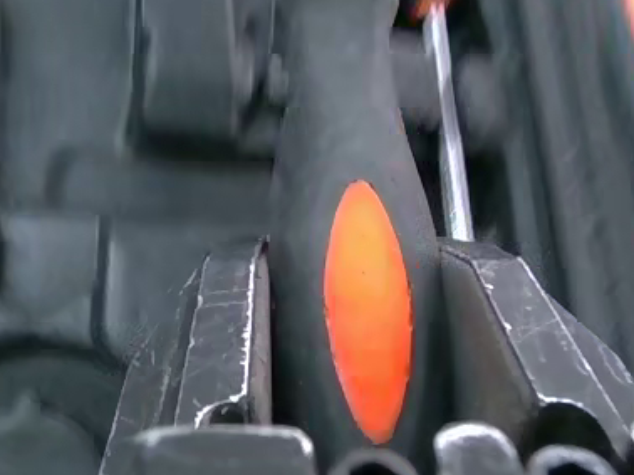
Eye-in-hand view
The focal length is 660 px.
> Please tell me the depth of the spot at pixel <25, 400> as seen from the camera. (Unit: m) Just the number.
0.101
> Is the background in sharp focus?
No, the background is blurry.
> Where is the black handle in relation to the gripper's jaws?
The black handle is between the gripper's two jaws.
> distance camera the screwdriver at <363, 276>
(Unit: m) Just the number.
0.082
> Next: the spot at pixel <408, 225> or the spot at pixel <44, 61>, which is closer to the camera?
spot at pixel <408, 225>
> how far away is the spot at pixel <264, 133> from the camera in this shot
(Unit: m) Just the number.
0.130
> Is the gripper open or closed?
Partly open, around a handle
